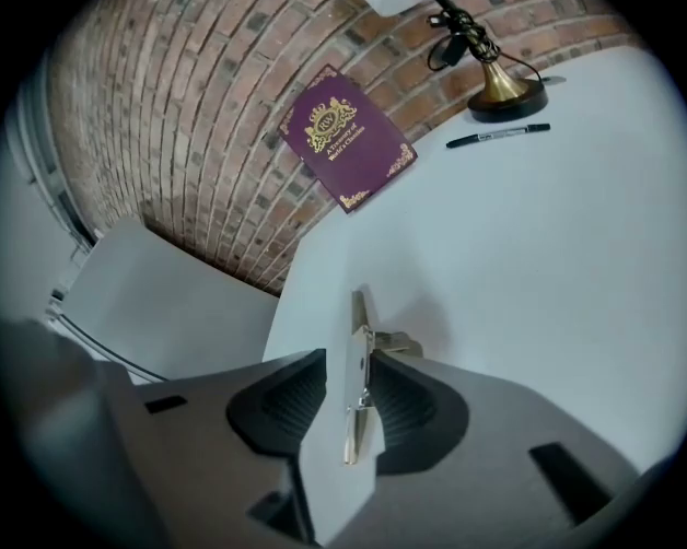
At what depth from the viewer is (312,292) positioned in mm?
299

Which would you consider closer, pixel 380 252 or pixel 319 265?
pixel 380 252

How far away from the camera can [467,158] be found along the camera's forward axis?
148mm

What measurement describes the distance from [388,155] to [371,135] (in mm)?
42

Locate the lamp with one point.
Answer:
[501,96]

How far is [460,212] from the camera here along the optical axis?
0.135m

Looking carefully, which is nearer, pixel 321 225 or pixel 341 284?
pixel 341 284

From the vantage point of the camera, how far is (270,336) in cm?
37.2

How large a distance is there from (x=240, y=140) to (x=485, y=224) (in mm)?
485

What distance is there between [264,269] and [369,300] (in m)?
0.676

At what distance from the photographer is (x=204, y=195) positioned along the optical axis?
0.407 metres

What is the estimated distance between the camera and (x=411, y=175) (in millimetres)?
220

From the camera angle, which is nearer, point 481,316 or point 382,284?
point 481,316

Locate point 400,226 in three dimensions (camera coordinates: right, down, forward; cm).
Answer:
(7.1, -5.9, 19.3)

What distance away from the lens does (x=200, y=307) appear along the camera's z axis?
0.536 meters

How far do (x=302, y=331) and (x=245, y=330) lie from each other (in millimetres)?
529

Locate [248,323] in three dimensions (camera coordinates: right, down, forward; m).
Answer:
(-0.415, 0.214, 0.655)

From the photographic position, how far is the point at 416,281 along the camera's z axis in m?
0.146
